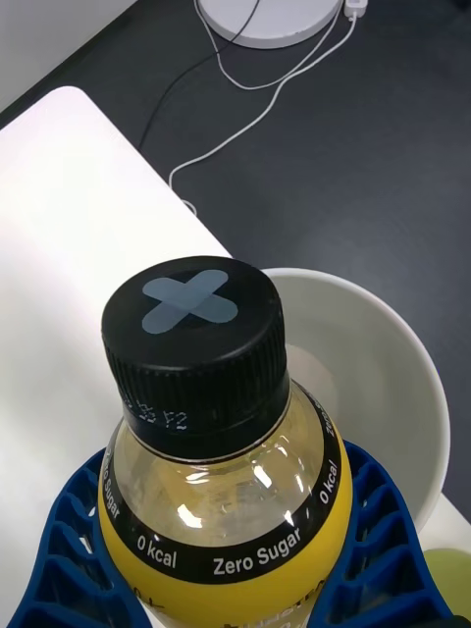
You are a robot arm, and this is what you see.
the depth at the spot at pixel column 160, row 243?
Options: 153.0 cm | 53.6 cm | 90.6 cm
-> 53.6 cm
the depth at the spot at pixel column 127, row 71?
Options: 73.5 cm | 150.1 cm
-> 150.1 cm
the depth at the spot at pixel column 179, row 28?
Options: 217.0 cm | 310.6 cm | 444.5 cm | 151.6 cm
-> 151.6 cm
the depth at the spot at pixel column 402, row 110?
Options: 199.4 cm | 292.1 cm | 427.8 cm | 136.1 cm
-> 136.1 cm
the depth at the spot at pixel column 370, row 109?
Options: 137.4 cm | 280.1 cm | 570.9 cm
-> 137.4 cm
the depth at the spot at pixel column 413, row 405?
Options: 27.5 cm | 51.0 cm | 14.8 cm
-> 27.5 cm
